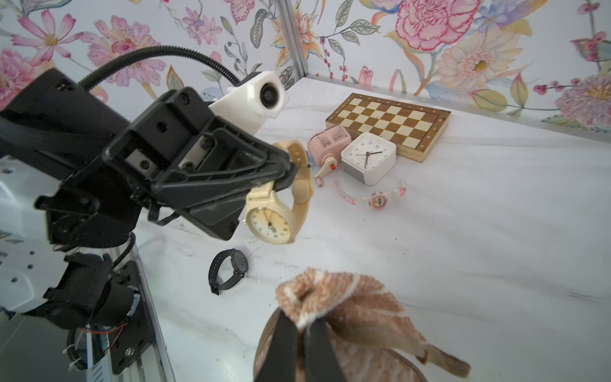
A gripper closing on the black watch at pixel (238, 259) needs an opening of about 3.0 in.
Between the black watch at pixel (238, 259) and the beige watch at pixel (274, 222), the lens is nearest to the beige watch.
